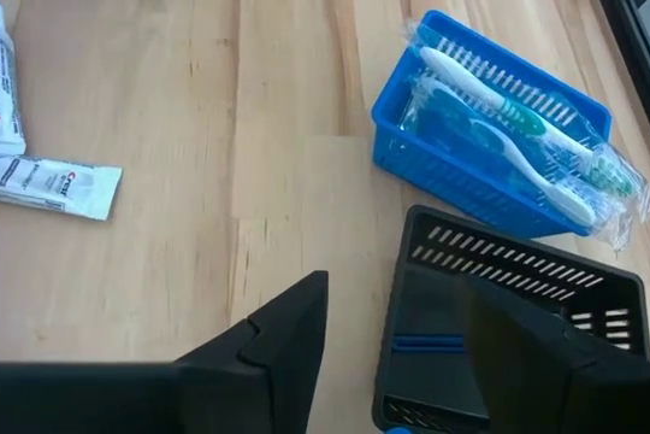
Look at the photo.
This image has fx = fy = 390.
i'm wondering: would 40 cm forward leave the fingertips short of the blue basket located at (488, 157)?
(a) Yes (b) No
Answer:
(b) No
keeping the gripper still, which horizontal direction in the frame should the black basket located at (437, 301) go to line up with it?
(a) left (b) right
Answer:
(a) left
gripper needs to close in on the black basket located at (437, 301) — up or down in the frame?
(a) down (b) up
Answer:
(a) down
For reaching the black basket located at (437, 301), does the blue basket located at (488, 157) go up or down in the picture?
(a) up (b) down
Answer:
(b) down
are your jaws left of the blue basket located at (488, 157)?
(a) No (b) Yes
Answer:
(b) Yes
